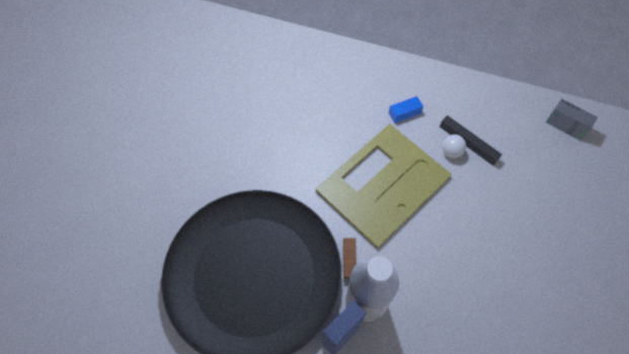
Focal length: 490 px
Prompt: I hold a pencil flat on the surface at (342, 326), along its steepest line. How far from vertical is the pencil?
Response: 90°

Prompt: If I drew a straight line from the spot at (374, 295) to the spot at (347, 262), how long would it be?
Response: 0.157 m

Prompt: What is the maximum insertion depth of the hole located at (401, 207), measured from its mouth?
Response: 0.004 m

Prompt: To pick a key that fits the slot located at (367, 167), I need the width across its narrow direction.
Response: 0.038 m

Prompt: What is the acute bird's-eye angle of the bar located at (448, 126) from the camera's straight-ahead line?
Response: 46°

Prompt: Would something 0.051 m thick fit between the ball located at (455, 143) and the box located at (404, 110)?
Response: Yep

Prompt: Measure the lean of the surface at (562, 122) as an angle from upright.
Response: 0°

